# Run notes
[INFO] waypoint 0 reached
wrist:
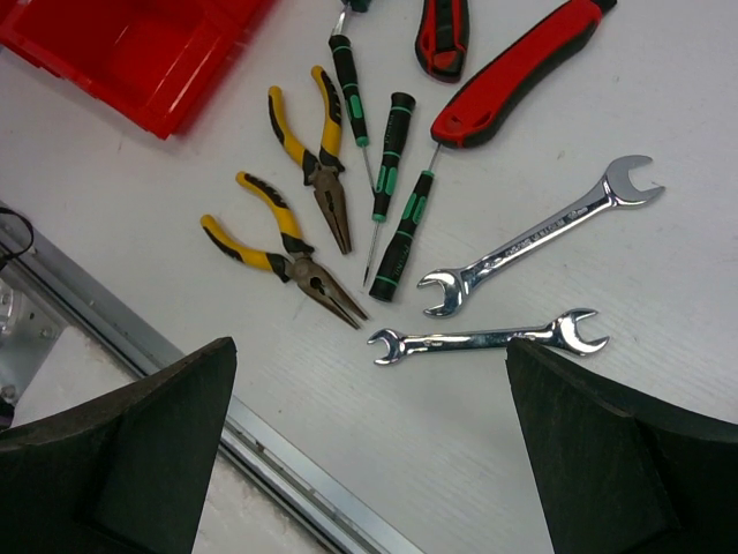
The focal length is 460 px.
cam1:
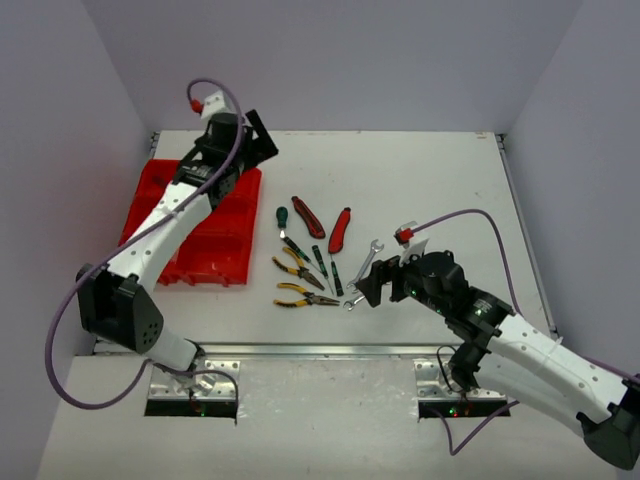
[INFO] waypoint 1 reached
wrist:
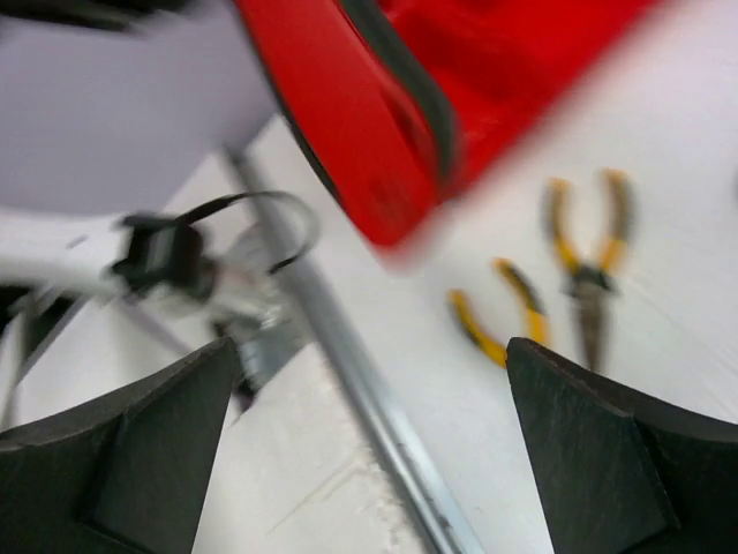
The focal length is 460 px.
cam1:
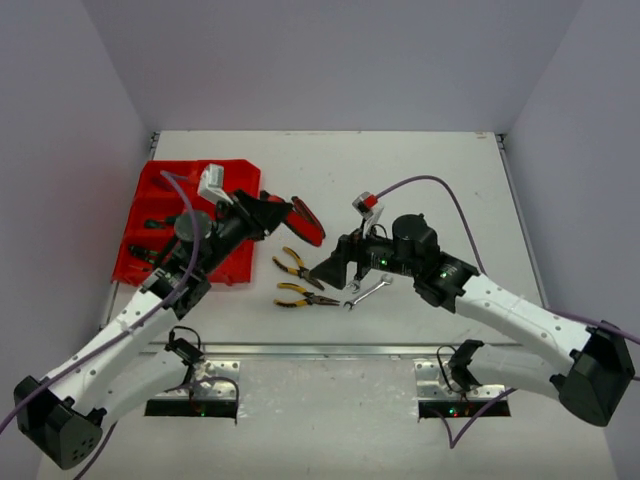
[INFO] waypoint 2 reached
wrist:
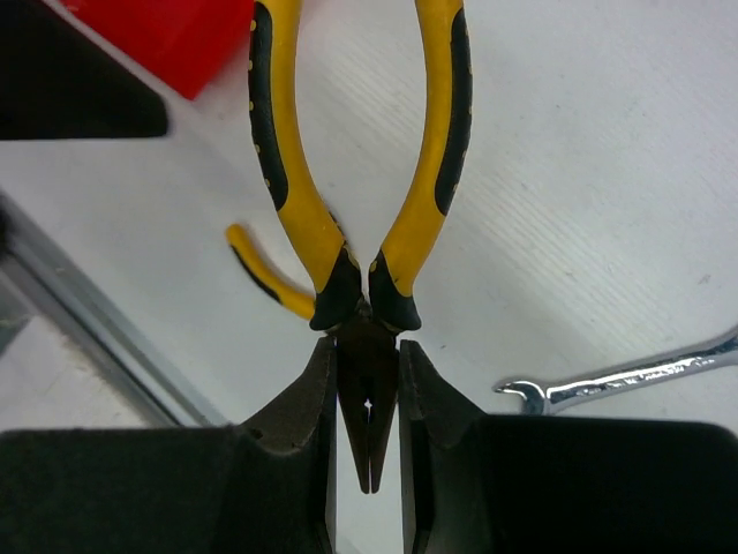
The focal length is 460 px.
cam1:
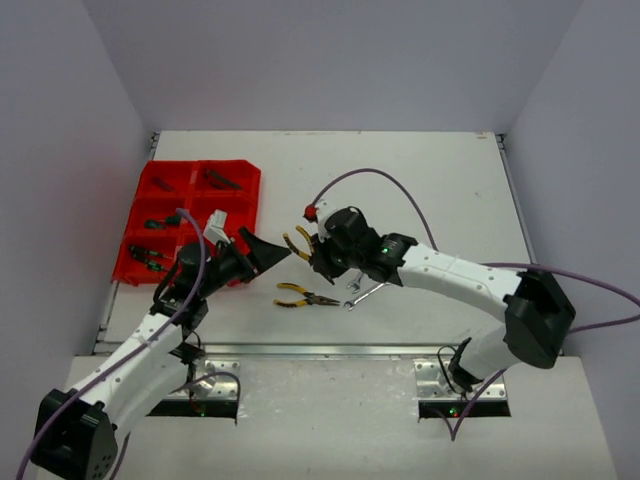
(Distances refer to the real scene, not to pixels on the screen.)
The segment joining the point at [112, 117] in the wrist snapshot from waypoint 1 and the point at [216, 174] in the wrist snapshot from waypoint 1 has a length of 14.7 centimeters.
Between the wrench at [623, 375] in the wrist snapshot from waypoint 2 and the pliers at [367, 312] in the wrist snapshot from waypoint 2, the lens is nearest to the pliers.
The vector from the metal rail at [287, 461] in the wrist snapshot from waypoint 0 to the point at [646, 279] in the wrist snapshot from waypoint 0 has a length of 26.1 centimeters.
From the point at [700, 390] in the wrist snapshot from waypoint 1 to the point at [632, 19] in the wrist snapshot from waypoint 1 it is 28.8 centimeters.
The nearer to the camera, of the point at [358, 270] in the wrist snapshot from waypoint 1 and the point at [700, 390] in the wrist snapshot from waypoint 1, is the point at [700, 390] in the wrist snapshot from waypoint 1.
